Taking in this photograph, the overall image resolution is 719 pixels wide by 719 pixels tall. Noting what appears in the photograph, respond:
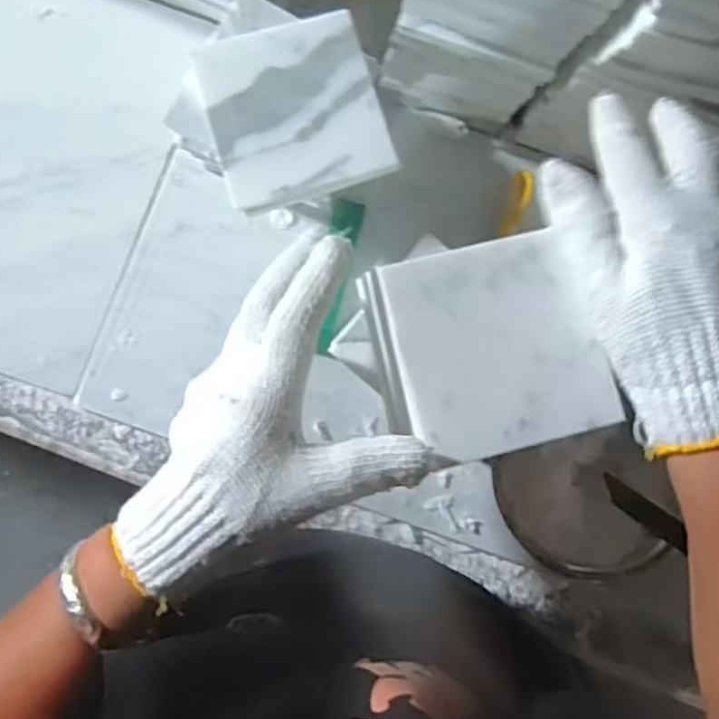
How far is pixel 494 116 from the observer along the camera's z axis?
18.73 inches

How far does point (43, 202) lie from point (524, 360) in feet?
1.22

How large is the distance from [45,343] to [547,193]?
0.37 metres

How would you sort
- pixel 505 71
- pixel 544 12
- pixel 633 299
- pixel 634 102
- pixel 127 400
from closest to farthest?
pixel 633 299
pixel 544 12
pixel 634 102
pixel 505 71
pixel 127 400

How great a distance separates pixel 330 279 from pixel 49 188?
0.949 ft

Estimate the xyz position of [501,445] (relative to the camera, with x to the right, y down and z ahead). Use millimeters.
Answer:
(68, 40, 320)

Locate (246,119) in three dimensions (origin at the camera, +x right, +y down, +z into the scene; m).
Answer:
(-0.066, -0.141, 0.367)

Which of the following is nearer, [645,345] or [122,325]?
[645,345]

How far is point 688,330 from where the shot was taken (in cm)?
27.9

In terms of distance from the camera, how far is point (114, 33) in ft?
1.56

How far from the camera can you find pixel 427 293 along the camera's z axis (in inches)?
12.55

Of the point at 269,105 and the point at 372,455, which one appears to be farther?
the point at 269,105

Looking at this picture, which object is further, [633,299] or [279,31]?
[279,31]

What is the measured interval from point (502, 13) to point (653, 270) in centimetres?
17.1

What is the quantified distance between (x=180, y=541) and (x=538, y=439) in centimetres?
17.2

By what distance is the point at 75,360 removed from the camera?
0.47 metres

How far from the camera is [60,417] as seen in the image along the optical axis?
0.48 meters

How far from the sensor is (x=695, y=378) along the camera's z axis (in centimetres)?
27.9

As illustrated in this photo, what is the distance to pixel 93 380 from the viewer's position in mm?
475

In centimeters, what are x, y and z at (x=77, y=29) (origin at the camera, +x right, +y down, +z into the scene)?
(-21.7, -25.4, 46.9)

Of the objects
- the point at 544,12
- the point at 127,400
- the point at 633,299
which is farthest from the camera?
the point at 127,400

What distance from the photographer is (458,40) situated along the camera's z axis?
380 millimetres

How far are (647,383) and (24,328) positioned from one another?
0.41m
